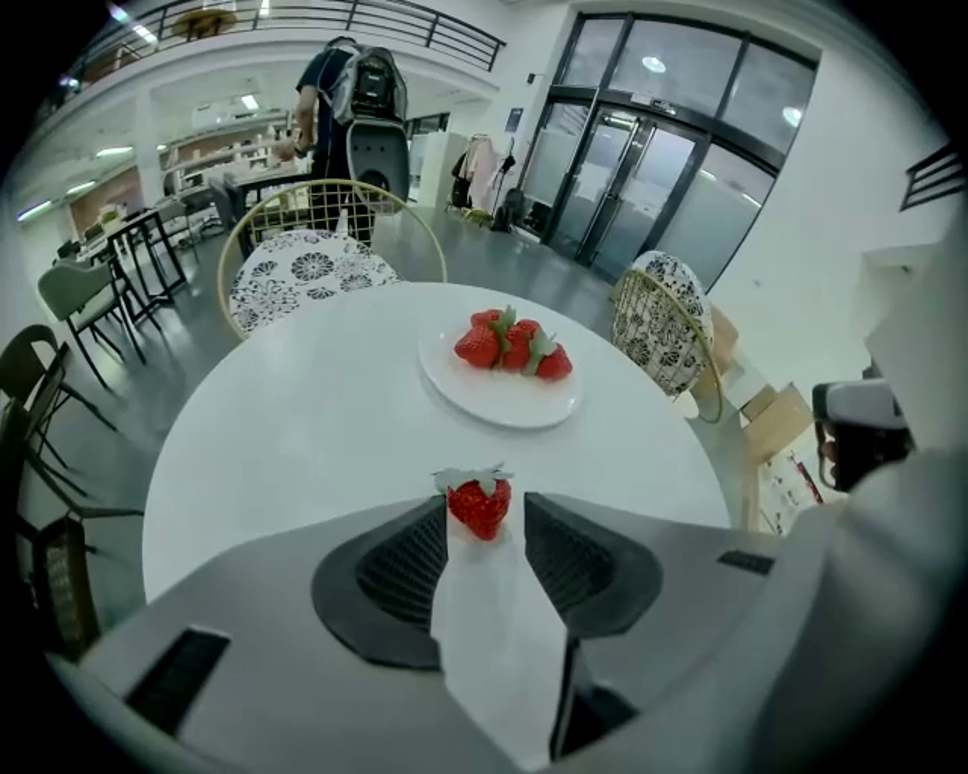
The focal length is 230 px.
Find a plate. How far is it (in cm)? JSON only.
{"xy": [502, 399], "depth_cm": 17.0}
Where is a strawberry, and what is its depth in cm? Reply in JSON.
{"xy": [478, 496], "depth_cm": 10.6}
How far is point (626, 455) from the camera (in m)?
0.17
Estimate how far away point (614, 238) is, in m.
2.75
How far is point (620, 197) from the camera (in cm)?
240.6
